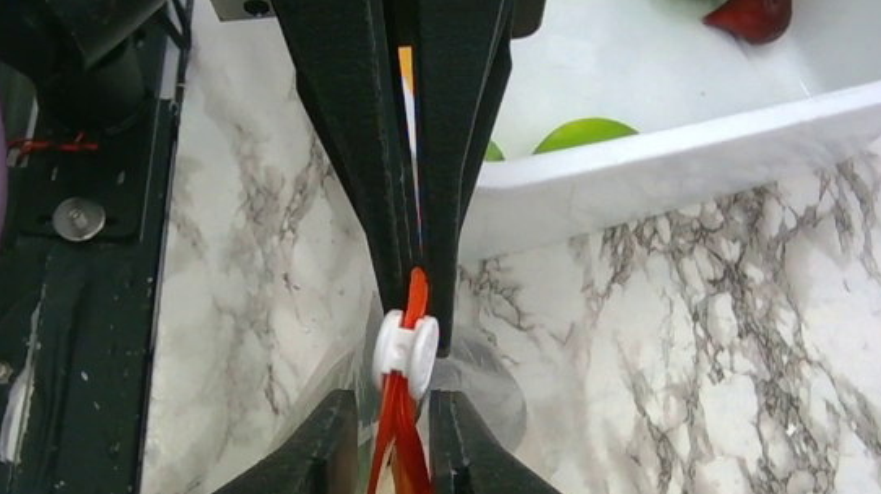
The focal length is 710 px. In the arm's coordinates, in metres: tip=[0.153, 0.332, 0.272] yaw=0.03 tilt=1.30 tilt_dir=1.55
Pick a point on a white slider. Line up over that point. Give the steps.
White slider: at (405, 348)
Spot straight below the gripper: (395, 402)
Offset right in the image ≈ -0.001 m
Offset up in the image ≈ 0.004 m
Image right, in the arm's axes = (cos(yaw), sin(yaw)) = (cos(0.03), sin(0.03)) = (1.000, 0.030)
Image up, in the arm's axes = (-sin(yaw), cos(yaw)) = (-0.030, 1.000)
Move = offset right × image right + offset up × image up = -0.001 × (1.000, 0.030) + 0.004 × (-0.030, 1.000) = (-0.001, 0.004) m
Goal = tip + move = (0.153, 0.332) + (-0.001, 0.004) = (0.152, 0.336) m
Length of the move = √((-0.001)² + 0.004²) = 0.004 m
Lined up to begin with (within 0.02 m)? 0.004 < 0.02, so yes
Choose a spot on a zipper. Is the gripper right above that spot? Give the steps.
Zipper: at (397, 403)
Spot straight below the gripper: (395, 402)
Offset right in the image ≈ -0.002 m
Offset up in the image ≈ -0.006 m
Image right, in the arm's axes = (cos(yaw), sin(yaw)) = (cos(0.03), sin(0.03)) = (1.000, 0.030)
Image up, in the arm's axes = (-sin(yaw), cos(yaw)) = (-0.030, 1.000)
Move = offset right × image right + offset up × image up = -0.002 × (1.000, 0.030) + (-0.006) × (-0.030, 1.000) = (-0.002, -0.006) m
Goal = tip + move = (0.153, 0.332) + (-0.002, -0.006) = (0.151, 0.326) m
Length of the move = √((-0.002)² + (-0.006)²) = 0.006 m
Lined up (within 0.02 m)? 0.006 < 0.02, so yes
